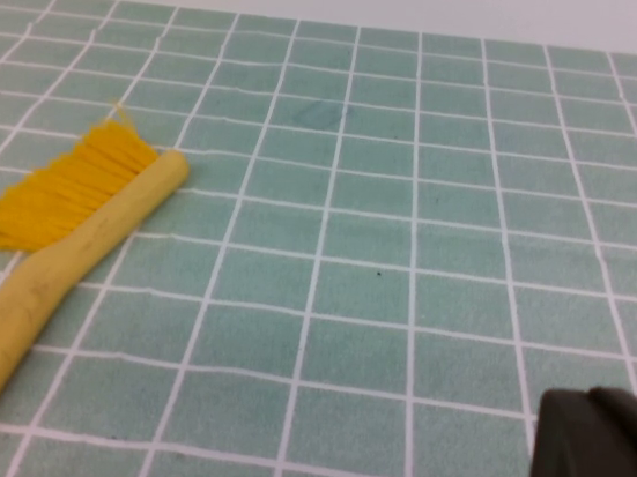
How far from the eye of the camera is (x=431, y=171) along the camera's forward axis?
0.424 metres

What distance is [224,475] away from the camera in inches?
10.35

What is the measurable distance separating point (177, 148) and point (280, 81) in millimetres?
108

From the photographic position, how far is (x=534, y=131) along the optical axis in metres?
0.466

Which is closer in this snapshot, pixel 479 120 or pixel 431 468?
pixel 431 468

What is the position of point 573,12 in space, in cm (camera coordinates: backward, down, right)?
(-54.5, -17.2, 19.4)

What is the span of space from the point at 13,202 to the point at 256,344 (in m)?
0.153

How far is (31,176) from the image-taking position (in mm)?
375

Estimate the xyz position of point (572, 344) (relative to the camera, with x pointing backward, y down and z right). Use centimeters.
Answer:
(-32.5, 4.9, 11.7)

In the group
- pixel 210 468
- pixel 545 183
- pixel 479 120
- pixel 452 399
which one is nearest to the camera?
pixel 210 468

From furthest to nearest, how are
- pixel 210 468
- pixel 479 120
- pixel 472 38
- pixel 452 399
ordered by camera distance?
pixel 472 38, pixel 479 120, pixel 452 399, pixel 210 468

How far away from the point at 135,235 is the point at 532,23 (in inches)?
14.35

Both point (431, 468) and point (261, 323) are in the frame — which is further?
point (261, 323)

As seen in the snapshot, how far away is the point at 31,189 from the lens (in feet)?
1.206

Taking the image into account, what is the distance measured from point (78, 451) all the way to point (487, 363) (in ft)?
0.573

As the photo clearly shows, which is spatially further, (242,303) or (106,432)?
(242,303)

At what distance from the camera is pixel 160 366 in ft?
0.976

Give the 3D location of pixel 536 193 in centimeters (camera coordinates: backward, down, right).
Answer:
(-41.4, -2.6, 12.8)

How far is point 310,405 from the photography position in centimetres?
28.8

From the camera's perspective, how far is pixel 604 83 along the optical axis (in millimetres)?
521

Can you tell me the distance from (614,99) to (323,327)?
0.308 metres

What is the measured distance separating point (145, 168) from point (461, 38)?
0.297m

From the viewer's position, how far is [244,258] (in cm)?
35.3
